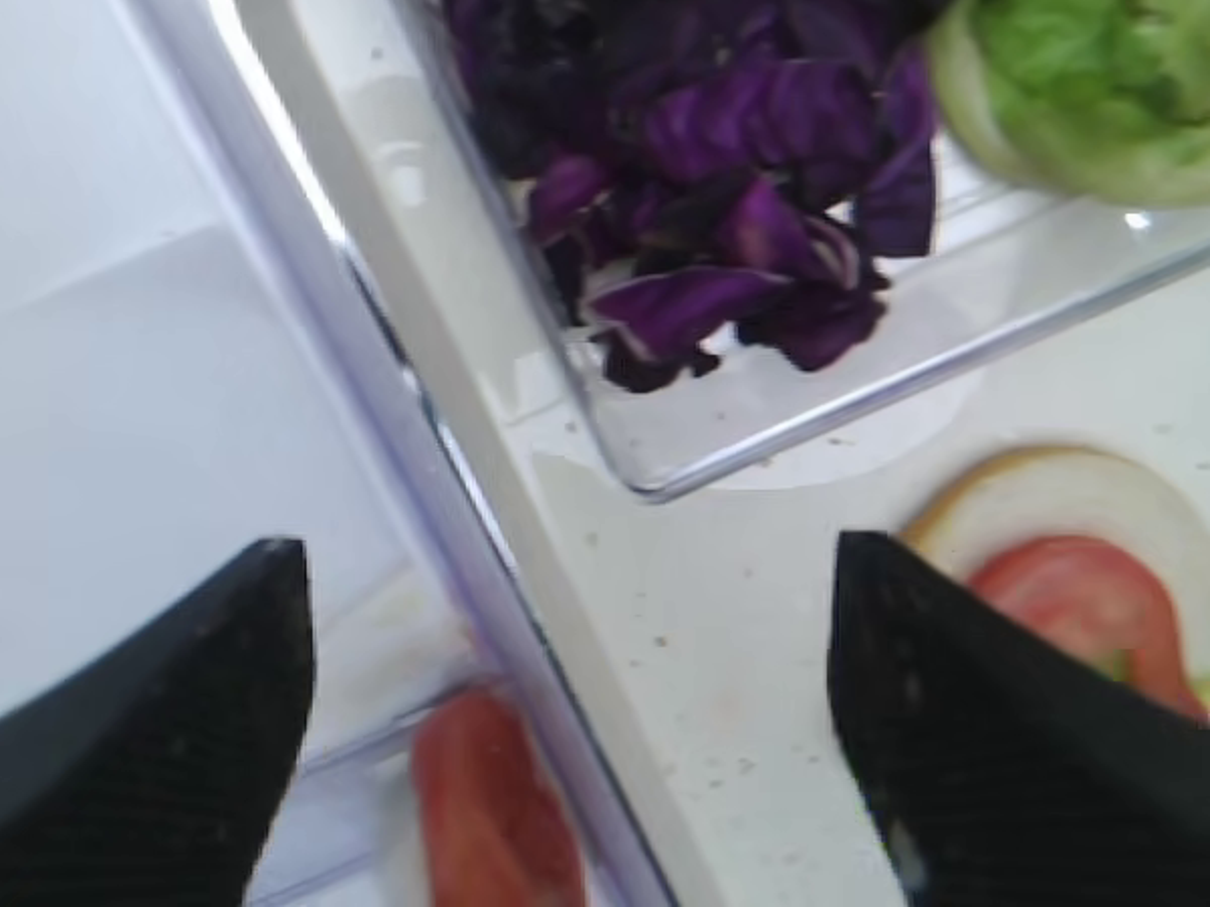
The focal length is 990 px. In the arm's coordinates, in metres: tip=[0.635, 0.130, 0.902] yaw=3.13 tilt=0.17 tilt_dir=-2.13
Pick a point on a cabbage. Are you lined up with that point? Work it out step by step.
Cabbage: at (727, 144)
Spot straight below the gripper: (522, 387)
Gap right in the image ≈ 0.039 m
Gap up in the image ≈ 0.055 m
Image right, in the arm's axes = (cos(yaw), sin(yaw)) = (cos(3.13), sin(3.13)) = (-1.000, 0.012)
Image up, in the arm's axes = (-sin(yaw), cos(yaw)) = (-0.012, -1.000)
Move = gap right × image right + gap up × image up = 0.039 × (-1.000, 0.012) + 0.055 × (-0.012, -1.000) = (-0.040, -0.055) m
New position = tip + move = (0.635, 0.130) + (-0.040, -0.055) = (0.595, 0.075) m
Distance to move = √((-0.040)² + (-0.055)²) = 0.068 m
Lined up (within 0.02 m)? 0.068 ≥ 0.02, so no
